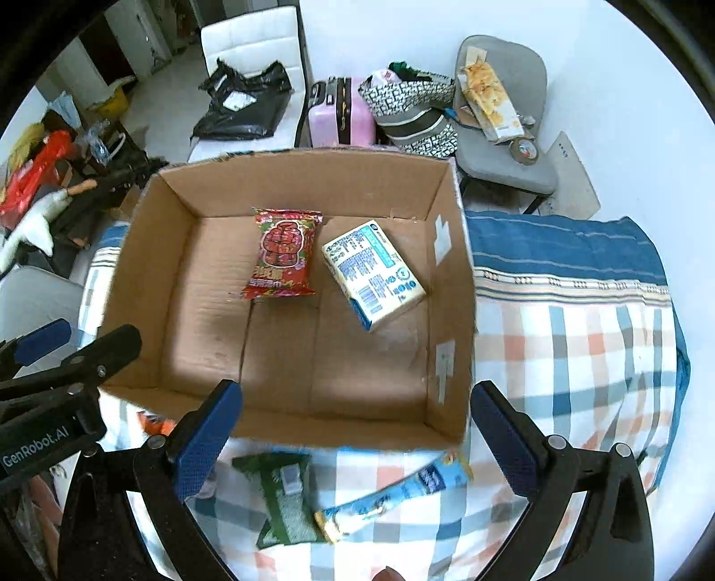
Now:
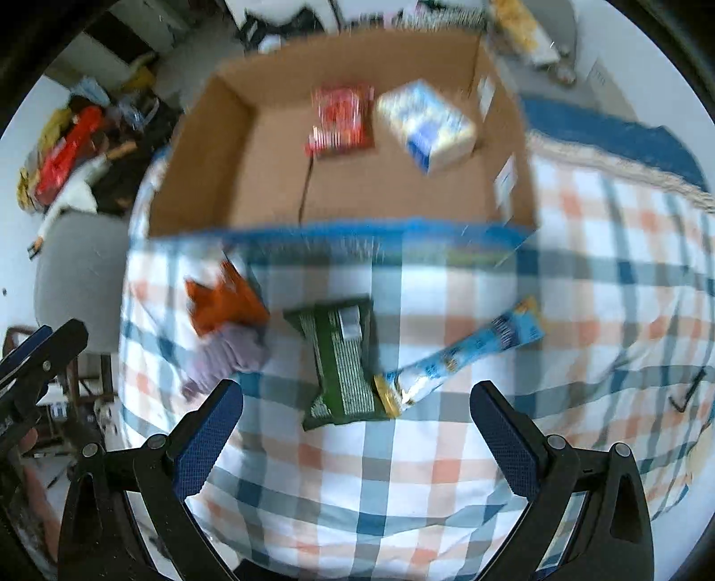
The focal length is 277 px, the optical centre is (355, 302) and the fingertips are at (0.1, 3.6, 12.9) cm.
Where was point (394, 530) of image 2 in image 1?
out of view
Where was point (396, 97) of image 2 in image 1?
[343, 247]
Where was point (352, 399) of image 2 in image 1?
[296, 534]
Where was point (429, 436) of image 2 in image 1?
[365, 552]
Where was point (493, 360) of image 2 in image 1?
[420, 502]
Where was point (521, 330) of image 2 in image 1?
[447, 478]
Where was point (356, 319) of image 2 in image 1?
[296, 476]
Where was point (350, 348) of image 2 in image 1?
[292, 501]
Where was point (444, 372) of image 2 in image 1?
[375, 514]
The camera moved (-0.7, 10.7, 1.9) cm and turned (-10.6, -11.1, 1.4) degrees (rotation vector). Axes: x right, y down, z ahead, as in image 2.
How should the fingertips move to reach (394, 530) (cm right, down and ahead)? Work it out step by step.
Match in image 1: out of view, so can't triangulate
Depth by eye ≈ 21.2 cm
Right of the camera ≈ 4.0 cm
Down from the camera ≈ 23.6 cm
From the fingertips = (right, down, depth) - fingertips = (4.0, 23.6, 21.2) - (0.1, 3.6, 12.9) = (3.9, 20.0, 8.3) cm
Is that point where the fingertips would close? no
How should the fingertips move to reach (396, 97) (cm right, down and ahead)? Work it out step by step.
Match in image 1: (343, 247)
Lens distortion: too large to triangulate
Depth by eye ≈ 22.0 cm
Right of the camera ≈ 4.1 cm
Down from the camera ≈ -20.7 cm
From the fingertips = (right, down, depth) - fingertips = (4.1, -20.7, 22.0) - (0.1, 3.6, 12.9) = (4.0, -24.3, 9.1) cm
Is that point where the fingertips would close? no
